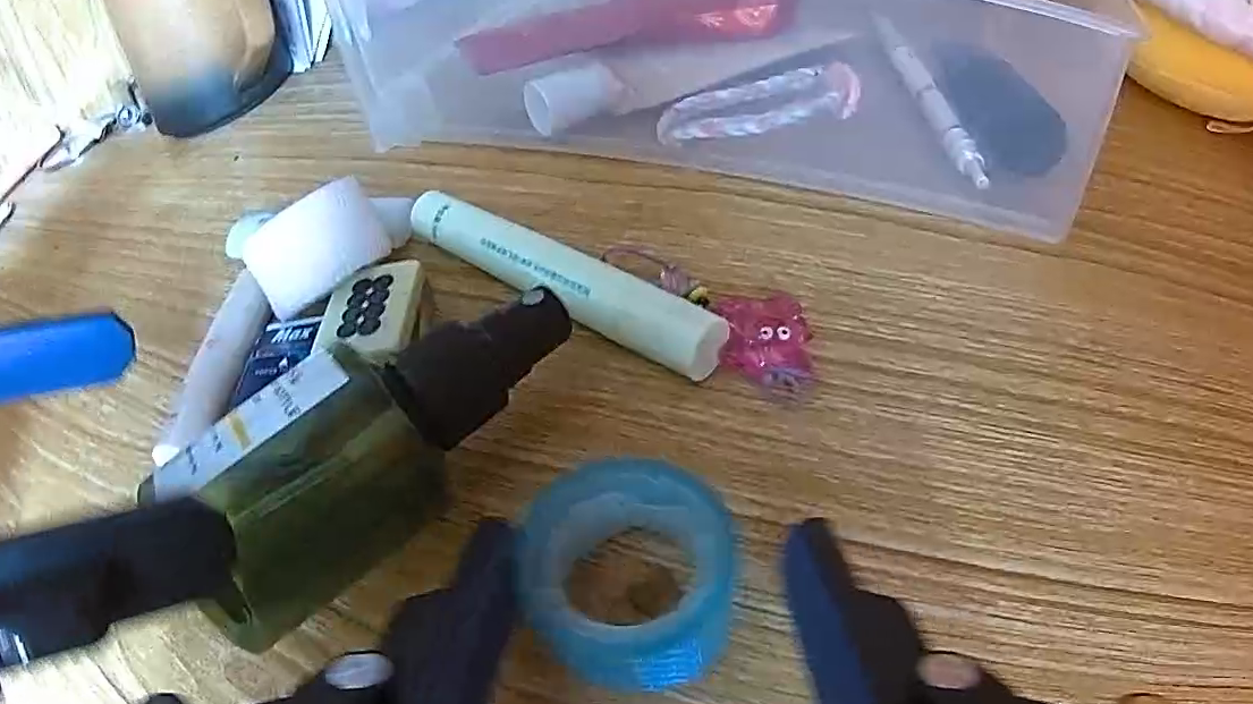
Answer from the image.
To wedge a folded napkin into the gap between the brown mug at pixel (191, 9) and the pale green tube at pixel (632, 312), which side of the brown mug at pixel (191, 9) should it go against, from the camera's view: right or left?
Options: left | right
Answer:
right
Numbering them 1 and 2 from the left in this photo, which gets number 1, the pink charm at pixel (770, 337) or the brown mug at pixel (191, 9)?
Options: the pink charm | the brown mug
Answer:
the brown mug
